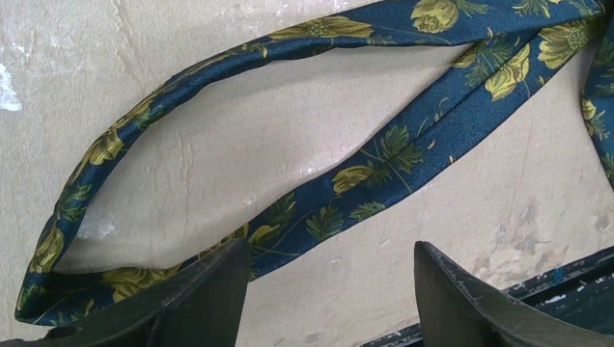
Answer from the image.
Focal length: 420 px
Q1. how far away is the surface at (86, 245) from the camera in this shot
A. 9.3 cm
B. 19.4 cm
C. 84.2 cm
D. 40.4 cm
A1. B

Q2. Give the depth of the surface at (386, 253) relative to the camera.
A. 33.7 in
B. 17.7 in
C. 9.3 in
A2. C

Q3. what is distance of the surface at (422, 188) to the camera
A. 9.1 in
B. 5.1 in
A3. A

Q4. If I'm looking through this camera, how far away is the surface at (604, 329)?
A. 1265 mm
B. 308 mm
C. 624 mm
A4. B

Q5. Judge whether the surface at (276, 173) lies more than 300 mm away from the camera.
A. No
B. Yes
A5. A

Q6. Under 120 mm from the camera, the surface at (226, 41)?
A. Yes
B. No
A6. B

